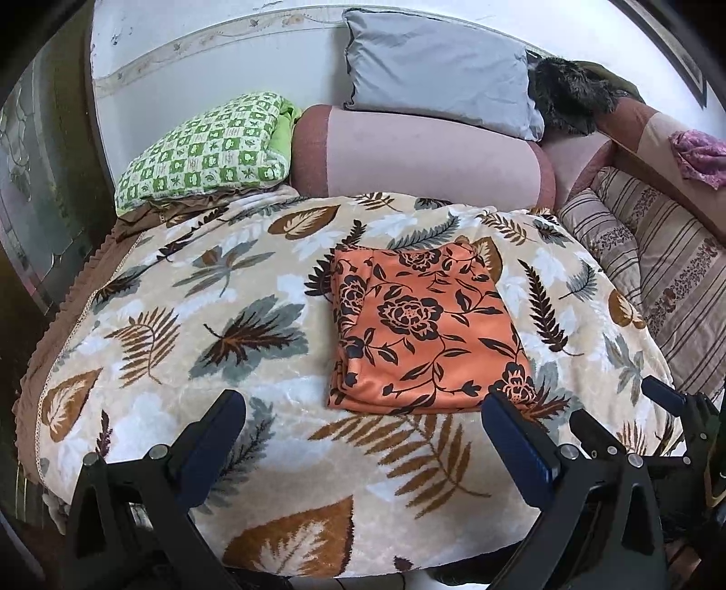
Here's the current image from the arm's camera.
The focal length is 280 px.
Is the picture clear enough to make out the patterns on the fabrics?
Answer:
Yes, the fabric patterns are easy to make out, though the corners of the picture are dark.
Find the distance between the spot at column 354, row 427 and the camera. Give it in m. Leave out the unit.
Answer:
0.282
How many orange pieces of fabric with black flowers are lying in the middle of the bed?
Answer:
There is one.
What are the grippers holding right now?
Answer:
Nothing
